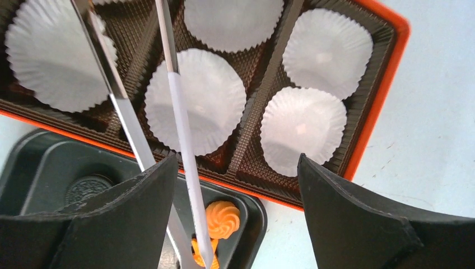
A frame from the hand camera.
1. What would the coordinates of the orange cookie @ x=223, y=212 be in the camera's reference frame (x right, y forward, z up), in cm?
(-1.7, 25.1, -8.1)
